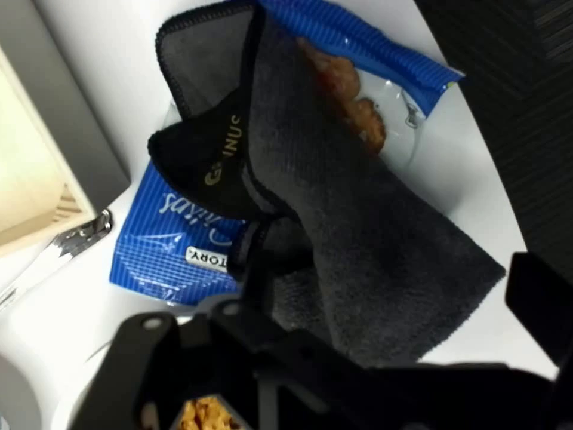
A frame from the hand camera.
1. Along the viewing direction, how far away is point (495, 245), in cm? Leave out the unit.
28.6
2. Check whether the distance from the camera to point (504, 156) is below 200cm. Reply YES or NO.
YES
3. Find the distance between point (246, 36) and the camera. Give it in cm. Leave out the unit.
21.8
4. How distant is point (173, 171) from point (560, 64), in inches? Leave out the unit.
43.6
